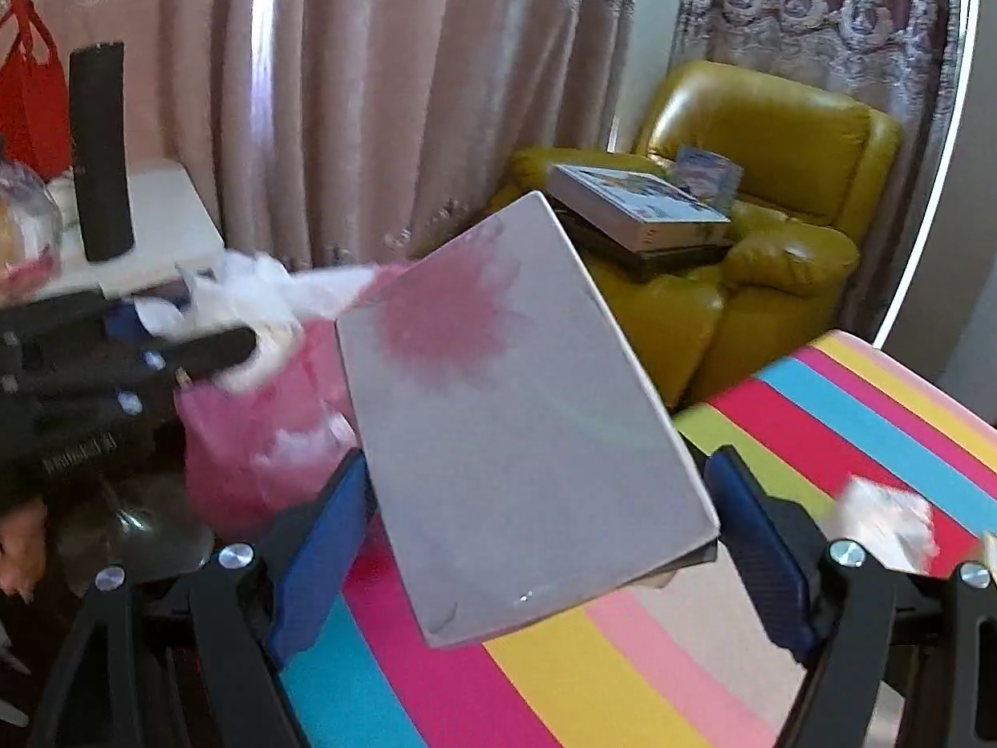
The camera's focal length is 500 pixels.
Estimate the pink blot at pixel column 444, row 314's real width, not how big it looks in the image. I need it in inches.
Roughly 1.4 inches.
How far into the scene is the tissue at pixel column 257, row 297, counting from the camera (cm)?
Roughly 18.9 centimeters.
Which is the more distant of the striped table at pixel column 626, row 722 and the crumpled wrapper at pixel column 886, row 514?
The crumpled wrapper.
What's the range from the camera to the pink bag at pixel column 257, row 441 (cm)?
Roughly 18.8 centimeters.
